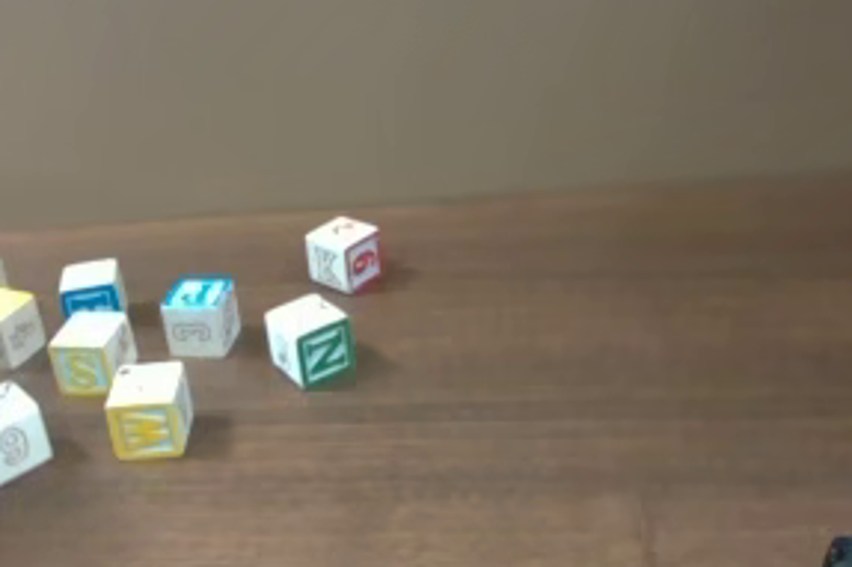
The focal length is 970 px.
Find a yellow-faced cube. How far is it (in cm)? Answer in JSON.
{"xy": [96, 348], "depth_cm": 45.6}
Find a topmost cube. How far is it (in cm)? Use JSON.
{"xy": [345, 244], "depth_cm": 52.6}
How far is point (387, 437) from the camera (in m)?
0.416
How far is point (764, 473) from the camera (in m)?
0.372
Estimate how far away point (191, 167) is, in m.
0.642
